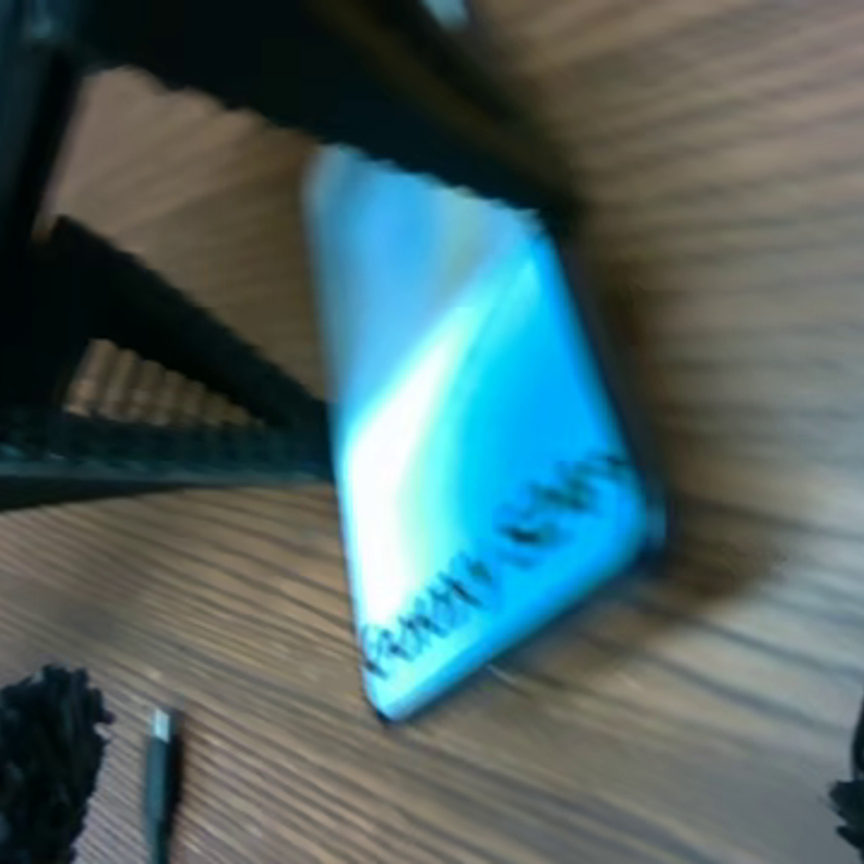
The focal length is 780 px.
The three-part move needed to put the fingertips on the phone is 0 cm right, 1 cm up and 3 cm forward.
